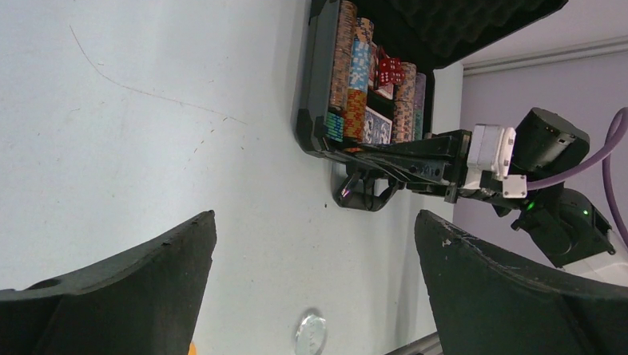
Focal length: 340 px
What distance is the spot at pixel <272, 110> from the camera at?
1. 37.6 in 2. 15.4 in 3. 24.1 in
2
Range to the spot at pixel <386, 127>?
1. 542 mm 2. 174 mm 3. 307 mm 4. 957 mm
1
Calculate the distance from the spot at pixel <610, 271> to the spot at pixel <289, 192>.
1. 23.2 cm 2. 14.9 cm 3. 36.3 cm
3
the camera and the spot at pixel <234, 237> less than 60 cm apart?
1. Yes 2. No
1
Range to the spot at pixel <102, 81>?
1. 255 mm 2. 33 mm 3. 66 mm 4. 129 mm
1
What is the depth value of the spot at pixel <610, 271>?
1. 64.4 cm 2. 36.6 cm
2
